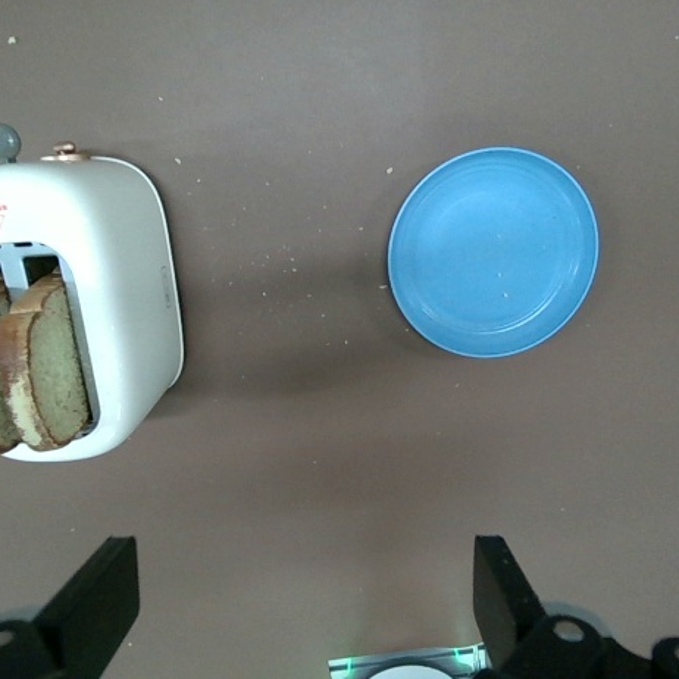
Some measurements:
Suppose two copies of the white toaster slid sideways at the same speed in opposite directions. Which way, right or left, is the one that exits the photo first going?
Left.
If this photo were printed across a two-page spread, which page would the white toaster be on, right or left?
Left.
